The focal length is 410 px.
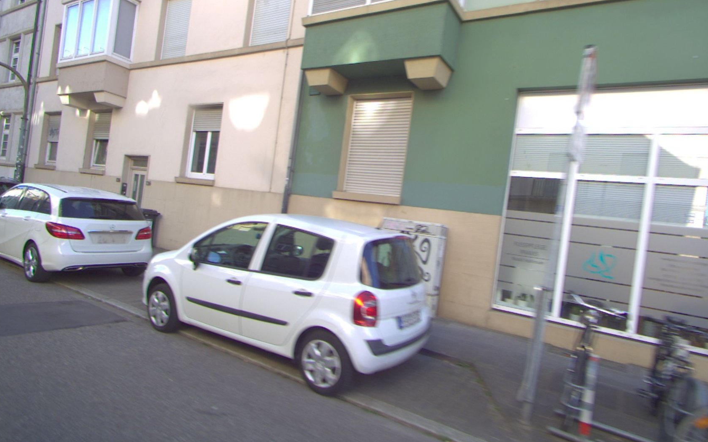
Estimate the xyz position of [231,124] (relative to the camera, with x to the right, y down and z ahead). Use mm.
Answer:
(-3091, -2362, 10654)

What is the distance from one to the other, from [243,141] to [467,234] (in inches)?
240

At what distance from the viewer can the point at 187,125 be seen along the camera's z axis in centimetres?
1169

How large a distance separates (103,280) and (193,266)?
399 cm

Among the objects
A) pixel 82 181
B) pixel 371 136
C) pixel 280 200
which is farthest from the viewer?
pixel 82 181

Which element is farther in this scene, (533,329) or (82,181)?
(82,181)

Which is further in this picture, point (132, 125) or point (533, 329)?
point (132, 125)

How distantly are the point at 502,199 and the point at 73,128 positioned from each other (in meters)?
15.2

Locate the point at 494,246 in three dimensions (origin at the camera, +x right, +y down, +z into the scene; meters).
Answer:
(2.34, 0.41, 6.84)

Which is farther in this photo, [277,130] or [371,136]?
[277,130]

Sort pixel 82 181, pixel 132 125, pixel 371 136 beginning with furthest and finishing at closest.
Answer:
pixel 82 181 → pixel 132 125 → pixel 371 136

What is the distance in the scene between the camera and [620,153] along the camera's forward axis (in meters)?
6.19

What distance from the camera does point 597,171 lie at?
6.36 meters

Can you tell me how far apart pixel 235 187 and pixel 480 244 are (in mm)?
6266

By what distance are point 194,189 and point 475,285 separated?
25.6ft

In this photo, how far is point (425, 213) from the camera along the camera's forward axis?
7573mm

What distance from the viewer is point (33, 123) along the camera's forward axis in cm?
1698

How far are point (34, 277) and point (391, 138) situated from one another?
6512mm

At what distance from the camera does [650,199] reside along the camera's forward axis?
5.90 m

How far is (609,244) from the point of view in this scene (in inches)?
243

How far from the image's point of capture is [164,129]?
12.2 meters

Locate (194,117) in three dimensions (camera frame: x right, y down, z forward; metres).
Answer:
(-4.46, -2.78, 11.79)

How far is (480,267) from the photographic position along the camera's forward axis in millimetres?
6923
